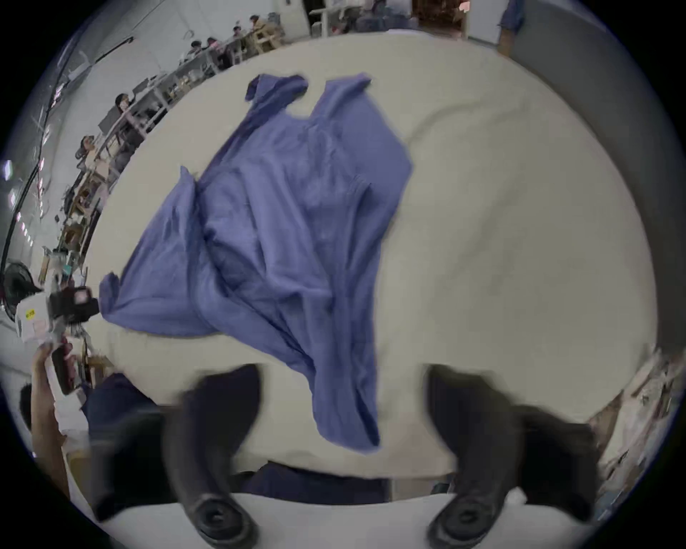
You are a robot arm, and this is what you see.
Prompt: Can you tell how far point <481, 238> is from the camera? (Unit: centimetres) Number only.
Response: 16.9

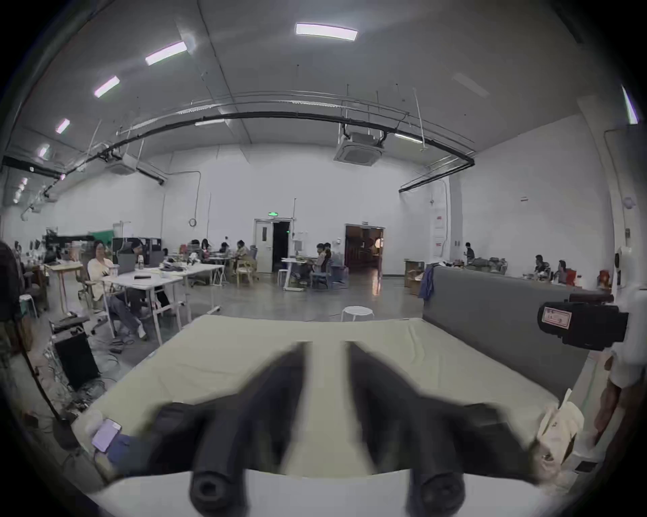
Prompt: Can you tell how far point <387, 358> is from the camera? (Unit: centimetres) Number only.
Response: 96.9

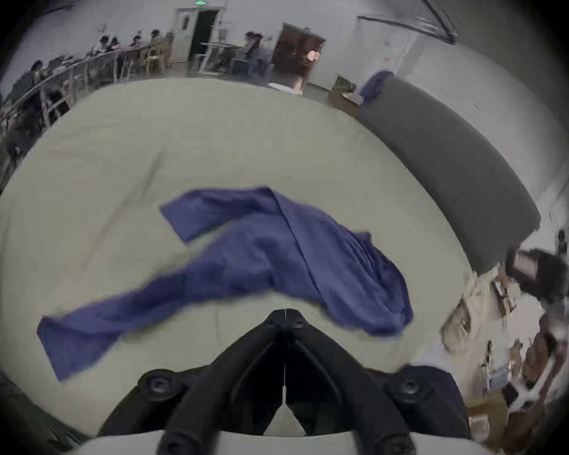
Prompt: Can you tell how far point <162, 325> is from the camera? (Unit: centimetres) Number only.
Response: 16.1

